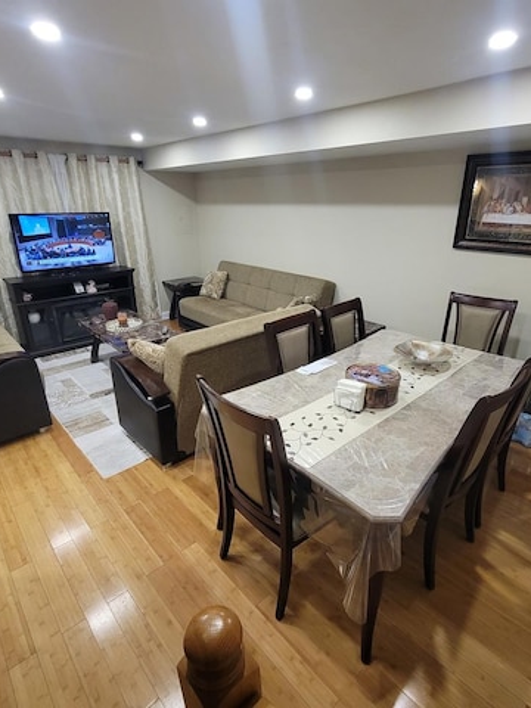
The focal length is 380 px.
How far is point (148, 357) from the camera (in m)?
2.459
